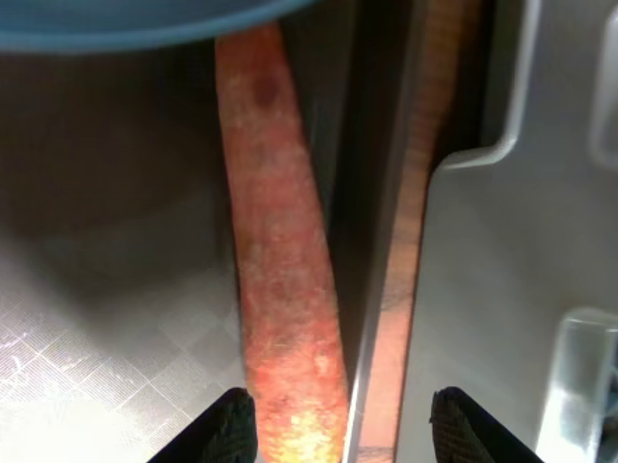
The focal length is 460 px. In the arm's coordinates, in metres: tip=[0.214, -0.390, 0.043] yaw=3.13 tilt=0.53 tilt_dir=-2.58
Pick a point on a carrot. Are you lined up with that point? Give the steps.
Carrot: pixel (283, 265)
Going straight down, the gripper lands at: (296, 369)
Offset right in the image ≈ -0.002 m
Offset up in the image ≈ 0.026 m
Image right, in the arm's axes = (cos(yaw), sin(yaw)) = (cos(3.13), sin(3.13)) = (-1.000, 0.012)
Image up, in the arm's axes = (-sin(yaw), cos(yaw)) = (-0.012, -1.000)
Move = offset right × image right + offset up × image up = -0.002 × (-1.000, 0.012) + 0.026 × (-0.012, -1.000) = (0.002, -0.026) m
Target = tip + move = (0.214, -0.390) + (0.002, -0.026) = (0.216, -0.416) m
Length of the move = √(0.002² + (-0.026)²) = 0.026 m
Lined up (within 0.02 m)? 0.026 ≥ 0.02, so no
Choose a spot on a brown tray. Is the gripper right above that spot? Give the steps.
Brown tray: pixel (29, 321)
Going straight down, the gripper lands at: (296, 369)
Offset right in the image ≈ -0.060 m
Offset up in the image ≈ 0.012 m
Image right, in the arm's axes = (cos(yaw), sin(yaw)) = (cos(3.13), sin(3.13)) = (-1.000, 0.012)
Image up, in the arm's axes = (-sin(yaw), cos(yaw)) = (-0.012, -1.000)
Move = offset right × image right + offset up × image up = -0.060 × (-1.000, 0.012) + 0.012 × (-0.012, -1.000) = (0.060, -0.013) m
Target = tip + move = (0.214, -0.390) + (0.060, -0.013) = (0.274, -0.403) m
Length of the move = √(0.060² + (-0.013)²) = 0.061 m
Lined up (within 0.02 m)? 0.061 ≥ 0.02, so no
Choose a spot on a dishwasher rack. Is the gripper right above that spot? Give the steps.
Dishwasher rack: pixel (546, 209)
Going straight down, the gripper lands at: (296, 369)
Offset right in the image ≈ 0.061 m
Offset up in the image ≈ 0.041 m
Image right, in the arm's axes = (cos(yaw), sin(yaw)) = (cos(3.13), sin(3.13)) = (-1.000, 0.012)
Image up, in the arm's axes = (-sin(yaw), cos(yaw)) = (-0.012, -1.000)
Move = offset right × image right + offset up × image up = 0.061 × (-1.000, 0.012) + 0.041 × (-0.012, -1.000) = (-0.061, -0.040) m
Target = tip + move = (0.214, -0.390) + (-0.061, -0.040) = (0.153, -0.430) m
Length of the move = √((-0.061)² + (-0.040)²) = 0.073 m
Lined up (within 0.02 m)? 0.073 ≥ 0.02, so no
